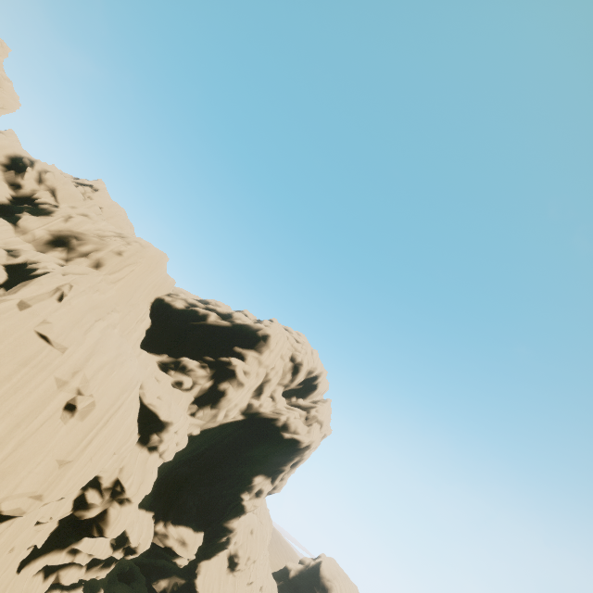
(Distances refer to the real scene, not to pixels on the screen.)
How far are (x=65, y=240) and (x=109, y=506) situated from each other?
22.2 meters

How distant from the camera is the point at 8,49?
122 feet

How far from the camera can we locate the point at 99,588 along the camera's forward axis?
111 feet

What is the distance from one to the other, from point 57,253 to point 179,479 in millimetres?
31455

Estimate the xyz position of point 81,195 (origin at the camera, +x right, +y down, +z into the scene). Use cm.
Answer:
(-2604, -1215, 3584)

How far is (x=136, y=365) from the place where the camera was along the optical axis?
24.0 meters

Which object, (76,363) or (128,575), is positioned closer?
(76,363)

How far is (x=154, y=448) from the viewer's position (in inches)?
1092

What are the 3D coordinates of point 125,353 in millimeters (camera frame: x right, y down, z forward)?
(-12955, 4318, 22469)

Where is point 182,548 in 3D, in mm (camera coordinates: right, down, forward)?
(-13805, 30709, 36062)

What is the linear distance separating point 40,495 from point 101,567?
23.3m

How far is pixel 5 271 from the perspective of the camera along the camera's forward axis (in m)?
18.5

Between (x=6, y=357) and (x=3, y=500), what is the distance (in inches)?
264

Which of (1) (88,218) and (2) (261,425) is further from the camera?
(2) (261,425)

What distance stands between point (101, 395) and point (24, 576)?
49.9ft

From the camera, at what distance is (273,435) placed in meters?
38.7

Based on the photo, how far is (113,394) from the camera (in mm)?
19656

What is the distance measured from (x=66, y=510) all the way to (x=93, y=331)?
12.8 m

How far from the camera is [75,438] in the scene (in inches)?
673

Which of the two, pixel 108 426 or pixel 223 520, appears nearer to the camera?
pixel 108 426

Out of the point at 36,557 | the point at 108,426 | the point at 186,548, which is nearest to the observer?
the point at 108,426

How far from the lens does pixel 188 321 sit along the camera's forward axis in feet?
117

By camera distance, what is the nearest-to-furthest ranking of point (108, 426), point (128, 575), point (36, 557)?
1. point (108, 426)
2. point (36, 557)
3. point (128, 575)
